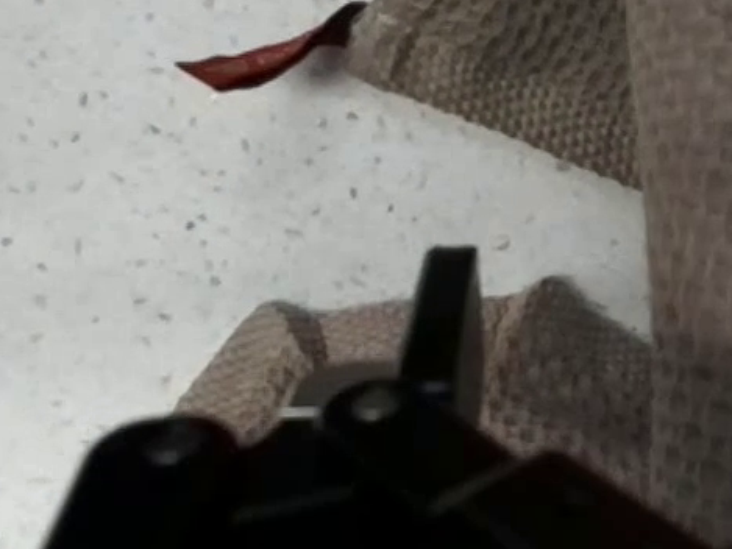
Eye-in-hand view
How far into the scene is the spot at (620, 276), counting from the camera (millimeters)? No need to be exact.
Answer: 266
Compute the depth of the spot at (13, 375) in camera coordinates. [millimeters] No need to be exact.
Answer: 297
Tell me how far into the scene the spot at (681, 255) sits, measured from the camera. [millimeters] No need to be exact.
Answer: 162
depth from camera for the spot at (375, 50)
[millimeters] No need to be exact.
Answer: 249
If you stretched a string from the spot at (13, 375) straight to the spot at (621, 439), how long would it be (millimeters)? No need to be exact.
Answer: 147
